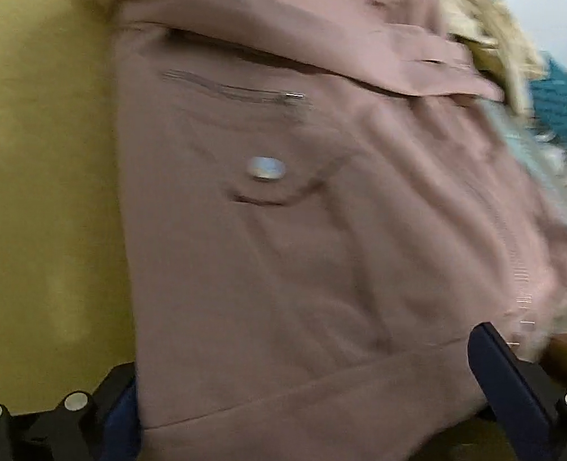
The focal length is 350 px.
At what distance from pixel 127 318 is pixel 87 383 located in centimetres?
2.7

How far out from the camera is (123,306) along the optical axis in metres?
0.108

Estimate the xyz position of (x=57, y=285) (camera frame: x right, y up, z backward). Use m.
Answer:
(-0.078, -0.018, -0.101)

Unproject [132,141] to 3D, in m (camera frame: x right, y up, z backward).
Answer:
(-0.060, 0.034, -0.124)

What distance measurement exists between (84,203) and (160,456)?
3.66 inches

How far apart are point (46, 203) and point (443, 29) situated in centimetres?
49.6

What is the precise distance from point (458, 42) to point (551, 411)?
0.534 meters

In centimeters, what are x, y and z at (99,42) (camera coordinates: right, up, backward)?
(-10.8, 10.5, -15.7)

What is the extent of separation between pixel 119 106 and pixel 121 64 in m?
0.036

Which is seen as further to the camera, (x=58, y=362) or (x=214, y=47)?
(x=214, y=47)

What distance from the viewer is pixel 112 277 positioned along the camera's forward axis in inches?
4.39

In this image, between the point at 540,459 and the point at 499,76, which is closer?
the point at 540,459

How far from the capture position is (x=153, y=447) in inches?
2.95

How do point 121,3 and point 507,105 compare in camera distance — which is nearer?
point 121,3

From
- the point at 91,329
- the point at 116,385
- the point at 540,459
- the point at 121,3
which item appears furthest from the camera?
the point at 121,3

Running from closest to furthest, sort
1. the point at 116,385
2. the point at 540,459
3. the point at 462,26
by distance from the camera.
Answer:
the point at 540,459, the point at 116,385, the point at 462,26

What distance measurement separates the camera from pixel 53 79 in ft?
0.424

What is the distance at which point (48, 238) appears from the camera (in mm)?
107

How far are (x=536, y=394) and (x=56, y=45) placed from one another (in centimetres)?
24.7

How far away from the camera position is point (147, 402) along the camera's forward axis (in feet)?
0.259

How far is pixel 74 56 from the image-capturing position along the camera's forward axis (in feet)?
0.470

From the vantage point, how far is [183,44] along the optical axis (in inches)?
6.89

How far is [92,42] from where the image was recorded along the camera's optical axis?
155 millimetres
